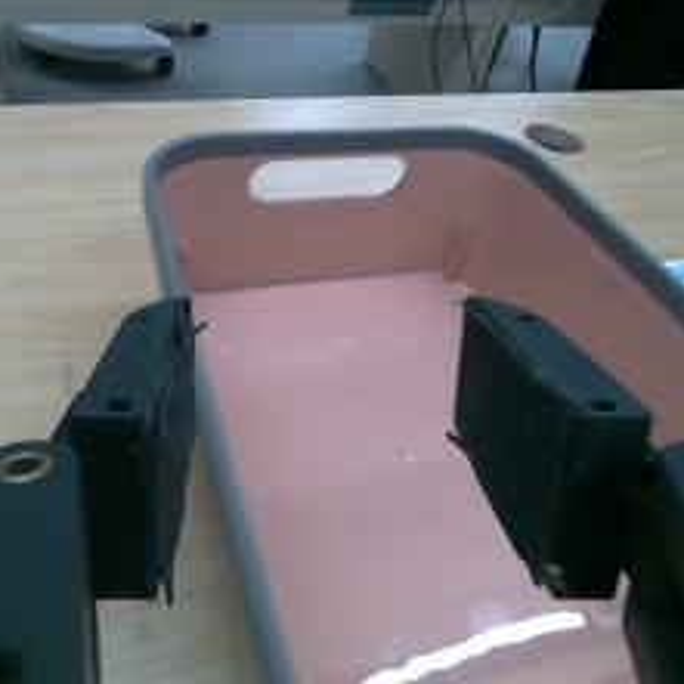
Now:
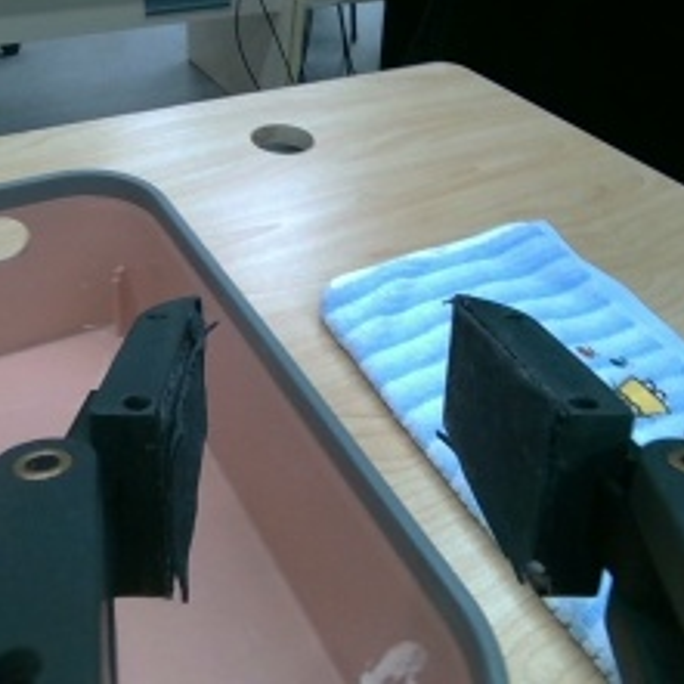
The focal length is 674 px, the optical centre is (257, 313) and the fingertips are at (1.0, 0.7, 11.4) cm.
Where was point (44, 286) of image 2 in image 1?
[398, 224]
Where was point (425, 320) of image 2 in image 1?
out of view
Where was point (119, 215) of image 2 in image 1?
[489, 172]
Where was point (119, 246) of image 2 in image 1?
[475, 199]
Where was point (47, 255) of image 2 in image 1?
[412, 197]
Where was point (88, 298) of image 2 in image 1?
[429, 242]
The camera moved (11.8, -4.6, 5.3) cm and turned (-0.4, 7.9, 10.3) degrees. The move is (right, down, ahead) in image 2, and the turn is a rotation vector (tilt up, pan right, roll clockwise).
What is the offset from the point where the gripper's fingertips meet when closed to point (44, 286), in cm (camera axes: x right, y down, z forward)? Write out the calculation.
In image 1: (398, 224)
Lens distortion: small
Corrected for the turn = (398, 224) rotated by (0.4, -7.9, -10.3) degrees = (286, 206)
Disparity in x = 286 − 44 = 242 px
Pixels from centre = 286 − 257 = 29 px
Depth = (focal length × move right − pixels from centre × move ahead) / disparity = (674 × 11.8 − 29 × 5.3) / 242 = (7953.2 − 153.7) / 242 = 7799.5 / 242 = 32.2 cm
Right of the camera = (x − centre x) × depth / focal length = (44 − 257) × 32.2 / 674 = -10.2 cm
Down from the camera = (y − centre y) × depth / focal length = (286 − 313) × 32.2 / 674 = -1.3 cm
Offset = (right, down, depth) − fingertips = (-10.2, -1.3, 32.2) − (1.0, 0.7, 11.4) = (-11.2, -2.0, 20.8) cm
Between the fingers? no
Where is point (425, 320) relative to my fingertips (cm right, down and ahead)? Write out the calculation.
In image 1: out of view, so can't triangulate
Estimated depth ≈ 34.9 cm
Right of the camera = (x − centre x) × depth / focal length = (425 − 257) × 34.9 / 674 = 8.7 cm
Down from the camera = (y − centre y) × depth / focal length = (320 − 313) × 34.9 / 674 = 0.4 cm
Offset = (right, down, depth) − fingertips = (8.7, 0.4, 34.9) − (1.0, 0.7, 11.4) = (7.7, -0.3, 23.5) cm
Between the fingers? no
